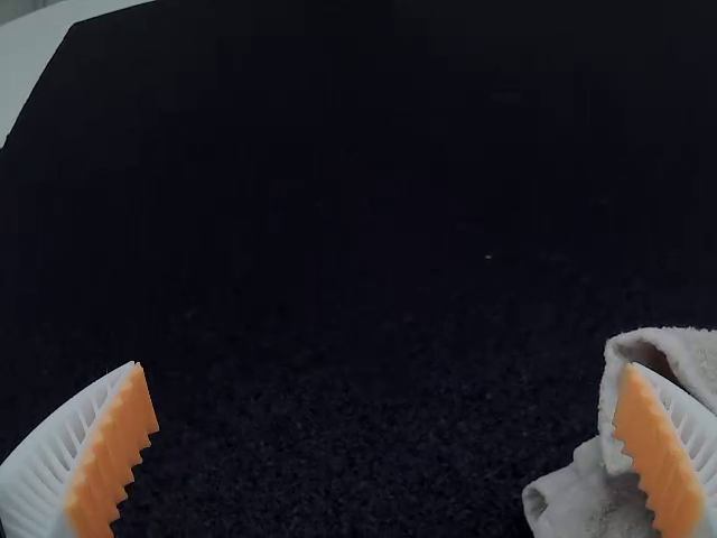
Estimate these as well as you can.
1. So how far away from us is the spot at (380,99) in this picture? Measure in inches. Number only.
16.5
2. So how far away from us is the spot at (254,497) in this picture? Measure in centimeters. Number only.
21.1
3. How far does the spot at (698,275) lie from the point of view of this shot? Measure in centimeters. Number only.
29.3
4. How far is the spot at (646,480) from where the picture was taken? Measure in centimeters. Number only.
9.9
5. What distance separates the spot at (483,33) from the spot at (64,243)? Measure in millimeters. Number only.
398
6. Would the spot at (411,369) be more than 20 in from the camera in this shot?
No.
